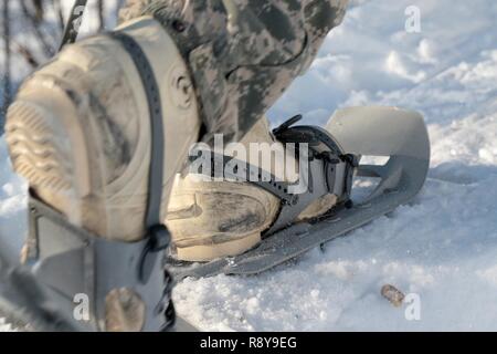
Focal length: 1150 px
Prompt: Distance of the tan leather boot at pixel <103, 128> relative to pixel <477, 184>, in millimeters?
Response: About 848 millimeters

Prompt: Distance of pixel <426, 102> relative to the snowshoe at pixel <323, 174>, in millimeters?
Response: About 594 millimeters

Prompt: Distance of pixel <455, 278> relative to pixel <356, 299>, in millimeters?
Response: About 131 millimeters

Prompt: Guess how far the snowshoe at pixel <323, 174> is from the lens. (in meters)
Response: About 1.610 meters

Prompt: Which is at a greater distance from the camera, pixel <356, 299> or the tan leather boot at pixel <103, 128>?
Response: Pixel <356, 299>

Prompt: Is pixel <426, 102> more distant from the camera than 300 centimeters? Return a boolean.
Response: False

